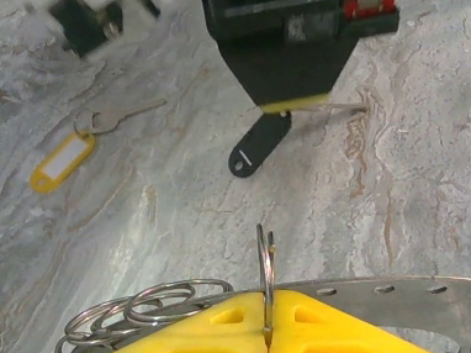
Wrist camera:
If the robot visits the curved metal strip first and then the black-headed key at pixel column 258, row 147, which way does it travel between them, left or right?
left
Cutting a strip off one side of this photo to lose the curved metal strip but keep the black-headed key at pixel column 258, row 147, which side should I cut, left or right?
right
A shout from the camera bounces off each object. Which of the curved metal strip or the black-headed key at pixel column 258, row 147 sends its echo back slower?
the black-headed key
